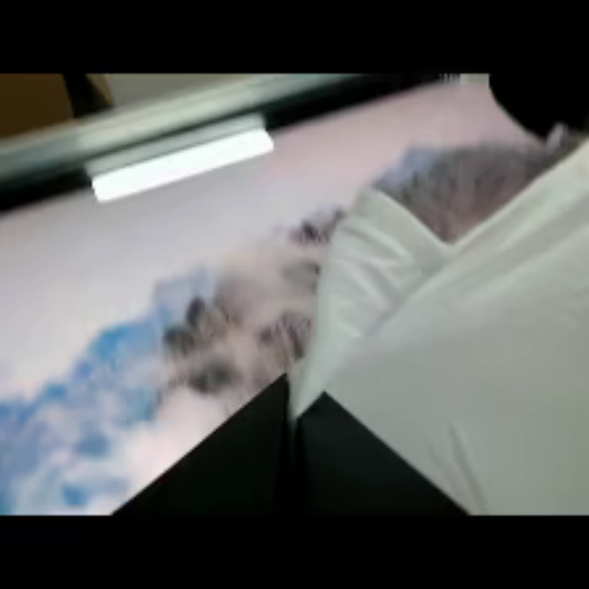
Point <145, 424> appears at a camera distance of 0.676 metres.
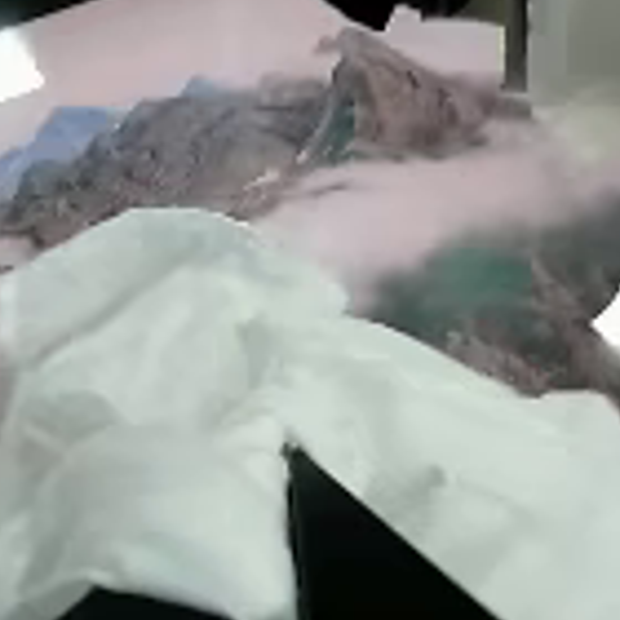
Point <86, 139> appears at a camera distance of 0.856 metres.
